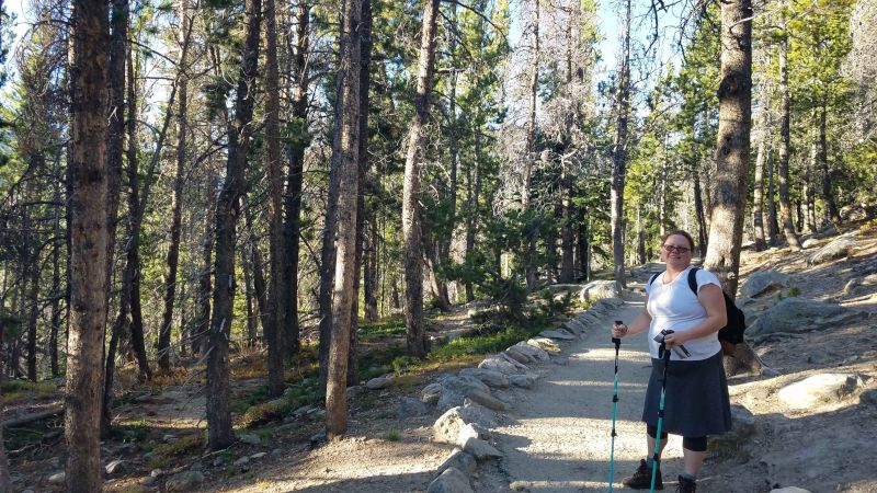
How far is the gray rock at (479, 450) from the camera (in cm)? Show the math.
Endpoints: (468, 438), (498, 458)
Real size ~ 35.1 cm
Apparent size = sqrt((498 - 468)**2 + (458 - 438)**2) = 36 px
Focal length ~ 580 px
Depth = focal length * real size / apparent size = 580 * 35.1 / 36 = 565.5 cm
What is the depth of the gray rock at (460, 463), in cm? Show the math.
Endpoints: (438, 467), (477, 467)
Real size ~ 36.6 cm
Apparent size = 477 - 438 = 39 px
Depth = focal length * real size / apparent size = 580 * 36.6 / 39 = 544.3 cm
